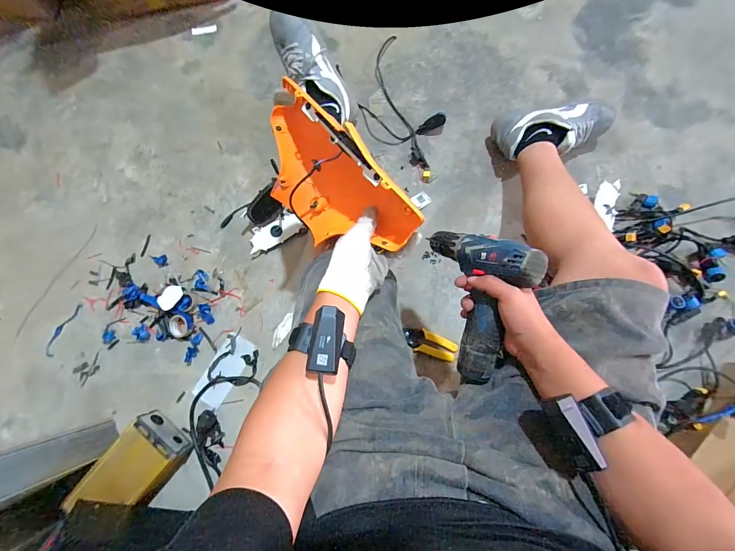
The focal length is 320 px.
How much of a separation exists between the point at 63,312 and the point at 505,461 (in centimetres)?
96.7

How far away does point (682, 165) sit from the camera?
2.479ft

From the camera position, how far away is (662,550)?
0.278 metres

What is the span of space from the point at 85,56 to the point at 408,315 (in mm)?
1120

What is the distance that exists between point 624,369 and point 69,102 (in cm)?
129.7

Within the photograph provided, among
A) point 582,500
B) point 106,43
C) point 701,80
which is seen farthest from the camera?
point 106,43

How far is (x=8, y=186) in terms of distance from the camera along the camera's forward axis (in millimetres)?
783

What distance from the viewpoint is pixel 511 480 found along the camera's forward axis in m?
0.319

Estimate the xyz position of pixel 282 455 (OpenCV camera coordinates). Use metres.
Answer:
(-0.081, 0.170, 0.298)

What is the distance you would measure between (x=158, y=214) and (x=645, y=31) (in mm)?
1325

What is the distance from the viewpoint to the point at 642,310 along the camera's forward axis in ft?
1.318

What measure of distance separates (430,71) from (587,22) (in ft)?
1.451

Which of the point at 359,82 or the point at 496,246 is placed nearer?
the point at 496,246

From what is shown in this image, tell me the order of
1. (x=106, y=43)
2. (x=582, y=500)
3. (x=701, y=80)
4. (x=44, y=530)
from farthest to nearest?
1. (x=106, y=43)
2. (x=701, y=80)
3. (x=44, y=530)
4. (x=582, y=500)

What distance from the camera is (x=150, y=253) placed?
77.2 centimetres

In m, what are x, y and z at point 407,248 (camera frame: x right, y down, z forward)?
(0.058, -0.040, 0.461)

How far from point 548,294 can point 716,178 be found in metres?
0.717

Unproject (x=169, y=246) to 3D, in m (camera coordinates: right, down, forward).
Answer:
(-0.487, -0.070, 0.776)

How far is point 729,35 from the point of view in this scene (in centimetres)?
77.1

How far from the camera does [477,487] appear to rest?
0.304 m

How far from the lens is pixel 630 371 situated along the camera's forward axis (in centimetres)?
38.1

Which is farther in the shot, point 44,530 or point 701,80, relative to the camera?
point 701,80
